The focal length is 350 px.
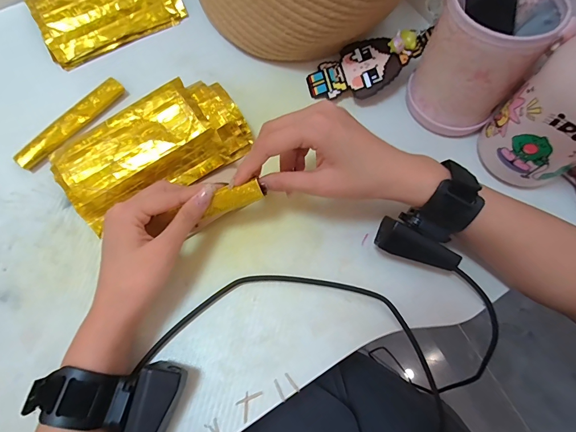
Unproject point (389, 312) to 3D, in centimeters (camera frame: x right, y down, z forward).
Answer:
(9.2, 8.7, 31.7)

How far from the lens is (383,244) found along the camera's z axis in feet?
1.020

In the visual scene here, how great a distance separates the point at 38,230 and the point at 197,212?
6.99 inches

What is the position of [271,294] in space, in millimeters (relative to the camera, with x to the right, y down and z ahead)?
(-15, 72, 323)

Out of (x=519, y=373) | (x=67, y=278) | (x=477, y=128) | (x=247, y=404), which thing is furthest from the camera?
(x=519, y=373)

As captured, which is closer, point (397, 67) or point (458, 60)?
point (458, 60)

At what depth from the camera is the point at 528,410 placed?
0.996 metres

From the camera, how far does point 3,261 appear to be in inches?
12.94

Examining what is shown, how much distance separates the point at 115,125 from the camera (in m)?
0.338

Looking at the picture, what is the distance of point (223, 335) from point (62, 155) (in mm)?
228

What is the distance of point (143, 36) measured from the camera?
0.423 meters

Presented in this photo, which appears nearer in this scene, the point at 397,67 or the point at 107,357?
the point at 107,357

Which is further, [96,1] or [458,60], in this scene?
[96,1]

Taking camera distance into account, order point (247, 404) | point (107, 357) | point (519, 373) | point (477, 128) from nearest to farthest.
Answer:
point (107, 357) → point (247, 404) → point (477, 128) → point (519, 373)

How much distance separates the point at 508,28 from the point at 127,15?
41.6 cm

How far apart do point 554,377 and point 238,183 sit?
117.6cm

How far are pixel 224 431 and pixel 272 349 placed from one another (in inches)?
2.90

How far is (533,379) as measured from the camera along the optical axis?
101.2 centimetres

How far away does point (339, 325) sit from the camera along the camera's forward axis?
1.033 feet

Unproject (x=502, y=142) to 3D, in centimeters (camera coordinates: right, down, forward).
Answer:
(20.5, -7.1, 33.6)

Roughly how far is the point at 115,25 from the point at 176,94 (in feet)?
0.525

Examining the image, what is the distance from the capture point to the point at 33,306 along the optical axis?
31.6 centimetres

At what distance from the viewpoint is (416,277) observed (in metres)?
0.334
